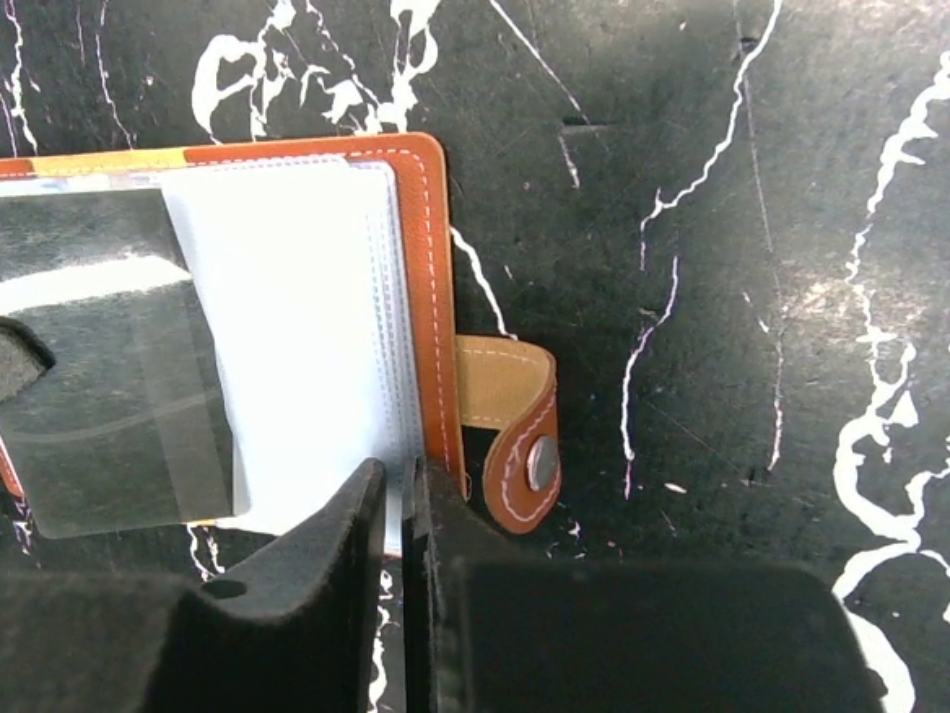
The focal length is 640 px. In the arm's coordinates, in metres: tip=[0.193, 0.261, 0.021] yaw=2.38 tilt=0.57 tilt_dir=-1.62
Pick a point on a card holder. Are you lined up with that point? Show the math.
Card holder: at (366, 199)
Spot straight below the gripper: (397, 466)
Error right in the picture ≈ -0.006 m
Error up in the picture ≈ 0.061 m
Picture right, in the arm's axes = (cos(yaw), sin(yaw)) = (cos(2.38), sin(2.38)) = (-0.724, 0.690)
Picture up, in the arm's axes = (-sin(yaw), cos(yaw)) = (-0.690, -0.724)
Move = error right * picture right + error up * picture up = -0.006 * (-0.724, 0.690) + 0.061 * (-0.690, -0.724) = (-0.038, -0.048) m
Target = tip + move = (0.193, 0.261) + (-0.038, -0.048) = (0.155, 0.213) m
Distance to move = sqrt((-0.038)^2 + (-0.048)^2) = 0.061 m
Lined up (within 0.02 m)? 0.061 >= 0.02, so no
